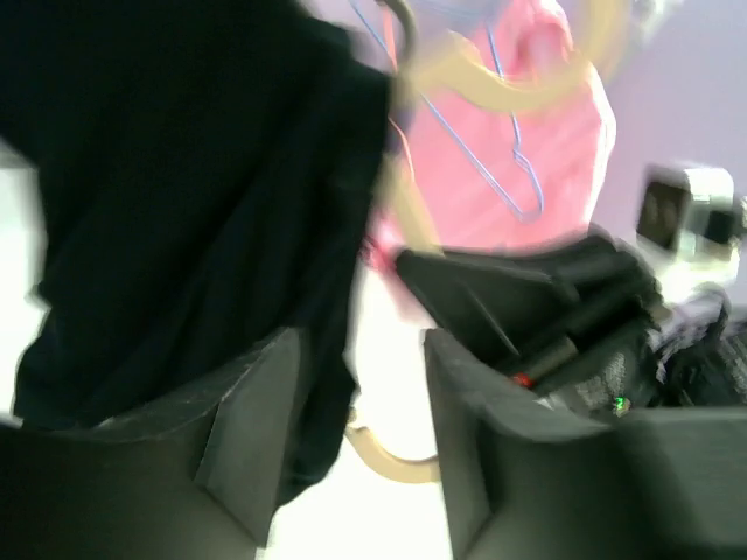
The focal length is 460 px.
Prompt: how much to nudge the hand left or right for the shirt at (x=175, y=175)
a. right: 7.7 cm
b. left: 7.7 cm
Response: b

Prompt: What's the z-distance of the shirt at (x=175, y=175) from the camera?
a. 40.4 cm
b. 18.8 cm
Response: b

